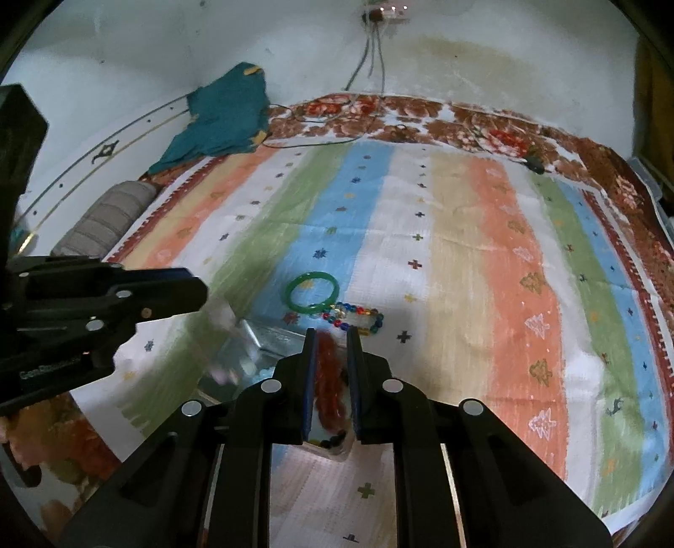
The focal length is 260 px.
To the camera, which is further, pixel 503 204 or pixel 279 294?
pixel 503 204

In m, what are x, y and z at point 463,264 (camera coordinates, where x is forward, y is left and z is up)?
(0.346, -0.185, 0.017)

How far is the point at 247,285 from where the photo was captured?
14.30 inches

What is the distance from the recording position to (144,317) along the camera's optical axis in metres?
0.087

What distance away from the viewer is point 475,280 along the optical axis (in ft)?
1.066

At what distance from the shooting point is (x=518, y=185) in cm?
48.7

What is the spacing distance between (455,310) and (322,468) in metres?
0.238

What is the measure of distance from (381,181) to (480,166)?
28.8 centimetres

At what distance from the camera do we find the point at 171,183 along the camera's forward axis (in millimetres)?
675

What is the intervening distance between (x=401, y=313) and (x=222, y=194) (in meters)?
0.497

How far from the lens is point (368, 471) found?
0.606 feet

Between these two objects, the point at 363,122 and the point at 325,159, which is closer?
the point at 325,159

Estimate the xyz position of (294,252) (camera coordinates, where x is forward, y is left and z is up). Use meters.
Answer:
(0.404, 0.066, 0.036)

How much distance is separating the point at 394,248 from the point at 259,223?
0.251 m

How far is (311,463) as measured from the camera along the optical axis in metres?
0.196

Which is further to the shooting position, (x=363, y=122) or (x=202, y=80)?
(x=202, y=80)

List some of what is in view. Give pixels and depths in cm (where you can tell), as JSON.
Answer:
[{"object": "red bracelet", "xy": [331, 380]}, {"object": "coloured bead string", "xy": [356, 318]}, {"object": "green bangle", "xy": [313, 295]}, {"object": "tray", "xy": [270, 337], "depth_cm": 24.7}]

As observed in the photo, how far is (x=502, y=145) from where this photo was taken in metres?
0.617
